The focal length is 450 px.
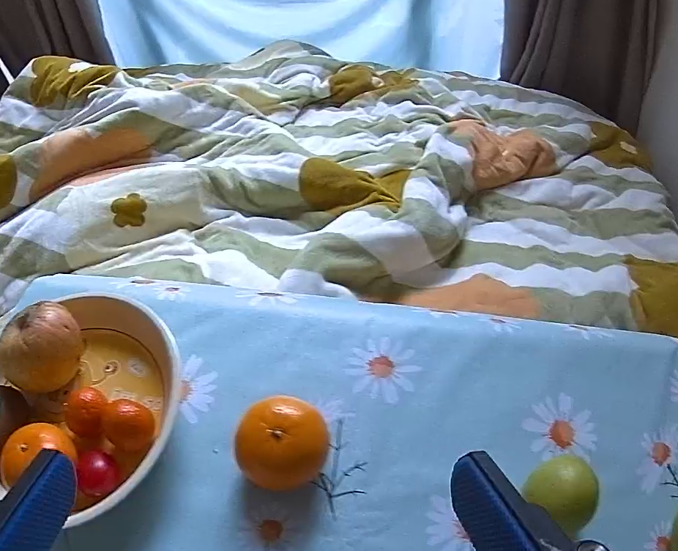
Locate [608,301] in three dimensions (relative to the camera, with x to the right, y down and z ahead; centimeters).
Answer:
(36.9, 2.3, 53.1)

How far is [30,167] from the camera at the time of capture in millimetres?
725

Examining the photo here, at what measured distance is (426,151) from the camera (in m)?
0.762

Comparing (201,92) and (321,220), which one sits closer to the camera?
(321,220)

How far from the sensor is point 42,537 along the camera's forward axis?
0.235ft

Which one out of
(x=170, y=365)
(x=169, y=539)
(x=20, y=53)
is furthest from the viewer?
(x=20, y=53)

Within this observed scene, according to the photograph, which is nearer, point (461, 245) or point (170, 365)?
point (170, 365)

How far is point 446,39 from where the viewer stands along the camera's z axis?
1299 millimetres

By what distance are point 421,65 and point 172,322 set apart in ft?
4.336

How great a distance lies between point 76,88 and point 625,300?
3.731 ft

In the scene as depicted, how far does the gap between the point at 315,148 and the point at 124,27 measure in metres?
1.018

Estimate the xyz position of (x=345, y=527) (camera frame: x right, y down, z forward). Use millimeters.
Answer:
(9, 153, 246)

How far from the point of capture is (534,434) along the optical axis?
28.8 cm

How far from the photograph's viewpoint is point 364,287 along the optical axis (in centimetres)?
56.7

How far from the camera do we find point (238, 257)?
0.630 metres

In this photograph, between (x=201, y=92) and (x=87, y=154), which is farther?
(x=201, y=92)

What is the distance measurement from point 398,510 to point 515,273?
44.9 cm

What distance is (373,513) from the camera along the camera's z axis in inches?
9.94

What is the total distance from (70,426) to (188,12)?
146.0 centimetres

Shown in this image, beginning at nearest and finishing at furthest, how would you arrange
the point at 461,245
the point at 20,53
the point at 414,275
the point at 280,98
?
1. the point at 414,275
2. the point at 461,245
3. the point at 280,98
4. the point at 20,53

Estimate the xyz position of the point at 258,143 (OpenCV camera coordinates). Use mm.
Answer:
(-146, -252, 824)

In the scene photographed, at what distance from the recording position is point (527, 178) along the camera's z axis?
2.664ft

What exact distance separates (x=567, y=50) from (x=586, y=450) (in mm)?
1240
